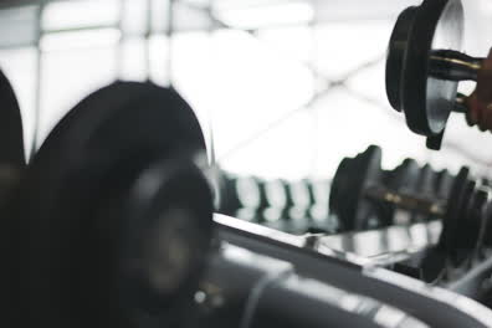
Tell me the distance between the camera and the spot at pixel (153, 277). (Unit: centimetres) Digits only. 86.7
What's the camera depth reading for the dumbbell weight plate at (455, 210) (centimetres)? Digits only. 182.5
Please report the distance between the lens and the spot at pixel (129, 213). (Unit: centimetres) Digits only. 84.5
The spot at pixel (67, 191) — depth (centimetres)? Digits only. 83.4
What is the depth value of the spot at pixel (409, 65) (centimetres)? Digits only. 110.3
